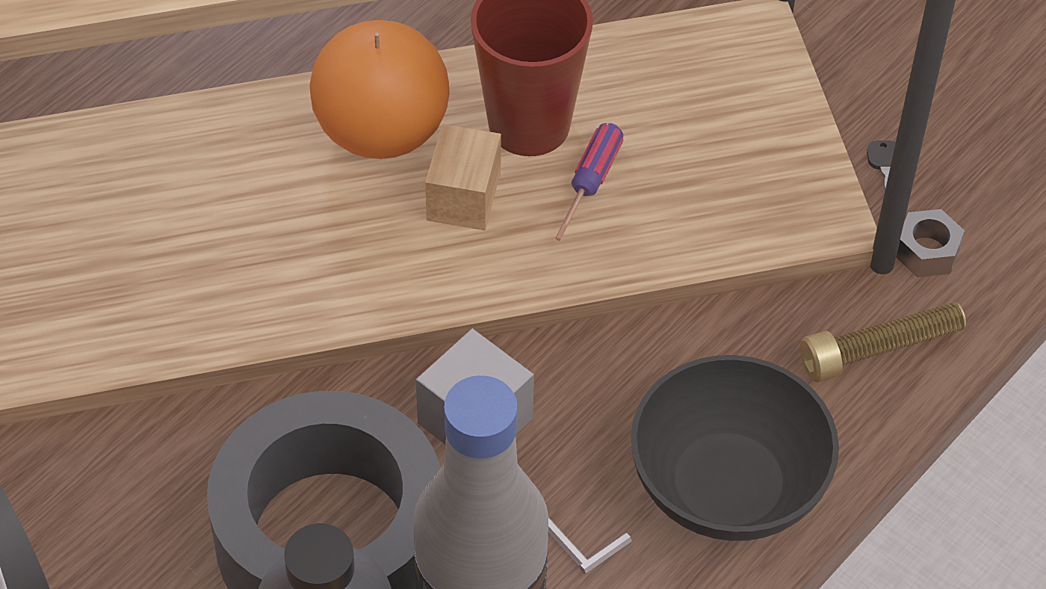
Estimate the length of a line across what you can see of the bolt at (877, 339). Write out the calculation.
Physical span ≈ 9.0 cm
Edge pixels: (803, 362), (964, 314)
Apparent span = √((964 − 803)² + (362 − 314)²) = 168 px
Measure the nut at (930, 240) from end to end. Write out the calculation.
Physical span ≈ 3.9 cm
Edge pixels: (922, 275), (938, 209)
Apparent span = √((938 − 922)² + (275 − 209)²) = 68 px
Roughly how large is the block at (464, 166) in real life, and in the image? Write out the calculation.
Physical span ≈ 5.3 cm
Edge pixels: (454, 225), (471, 129)
Apparent span = √((471 − 454)² + (225 − 129)²) = 97 px
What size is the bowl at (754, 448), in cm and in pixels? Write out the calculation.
Physical span ≈ 10.3 cm
Edge pixels: (631, 448), (838, 448)
Apparent span = 838 − 631 = 207 px
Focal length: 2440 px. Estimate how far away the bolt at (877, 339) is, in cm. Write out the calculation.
Depth = focal length × physical span ÷ apparent span = 2440 × 9.0 ÷ 168 = 130.7 cm
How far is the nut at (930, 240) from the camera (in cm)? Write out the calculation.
Depth = focal length × physical span ÷ apparent span = 2440 × 3.9 ÷ 68 = 139.9 cm
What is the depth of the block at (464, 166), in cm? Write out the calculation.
Depth = focal length × physical span ÷ apparent span = 2440 × 5.3 ÷ 97 = 133.3 cm
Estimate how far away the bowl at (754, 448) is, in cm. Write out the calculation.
Depth = focal length × physical span ÷ apparent span = 2440 × 10.3 ÷ 207 = 121.4 cm
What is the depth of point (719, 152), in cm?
136.0
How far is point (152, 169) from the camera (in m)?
1.35
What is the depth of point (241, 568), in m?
1.17
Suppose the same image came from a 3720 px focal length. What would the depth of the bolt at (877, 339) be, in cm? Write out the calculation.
Depth = focal length × physical span ÷ apparent span = 3720 × 9.0 ÷ 168 = 199.3 cm
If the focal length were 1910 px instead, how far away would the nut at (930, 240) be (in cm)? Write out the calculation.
Depth = focal length × physical span ÷ apparent span = 1910 × 3.9 ÷ 68 = 109.5 cm
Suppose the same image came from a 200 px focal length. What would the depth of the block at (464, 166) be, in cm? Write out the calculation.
Depth = focal length × physical span ÷ apparent span = 200 × 5.3 ÷ 97 = 10.9 cm
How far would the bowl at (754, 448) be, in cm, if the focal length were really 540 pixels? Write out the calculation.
Depth = focal length × physical span ÷ apparent span = 540 × 10.3 ÷ 207 = 26.9 cm
